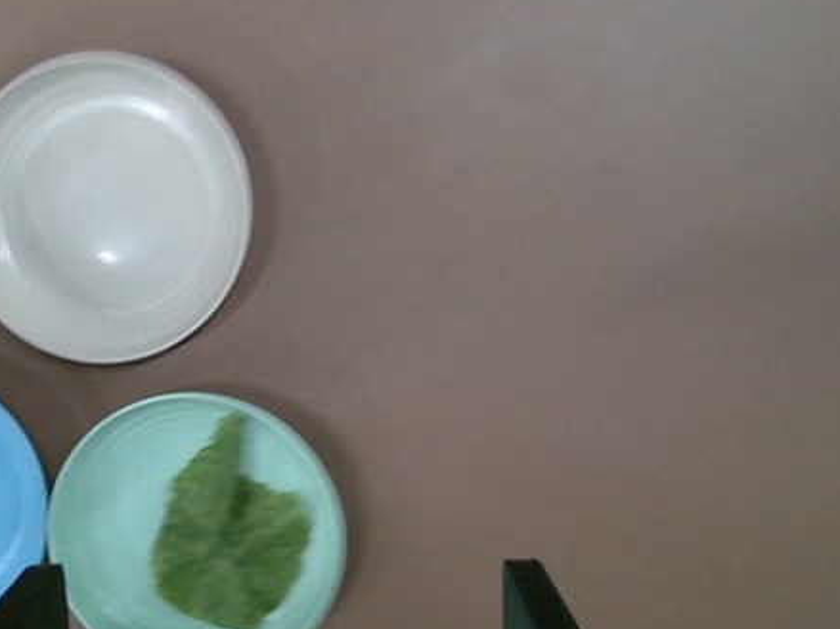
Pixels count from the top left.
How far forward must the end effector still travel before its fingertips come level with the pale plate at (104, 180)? 332 mm
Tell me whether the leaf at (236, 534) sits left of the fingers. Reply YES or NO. YES
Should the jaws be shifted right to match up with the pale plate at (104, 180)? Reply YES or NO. NO
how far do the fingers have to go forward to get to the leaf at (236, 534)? 309 mm
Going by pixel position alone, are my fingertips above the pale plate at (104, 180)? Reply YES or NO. NO
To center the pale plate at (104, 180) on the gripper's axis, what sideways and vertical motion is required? left by 137 mm, then up by 99 mm
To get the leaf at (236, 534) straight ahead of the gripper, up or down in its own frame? down
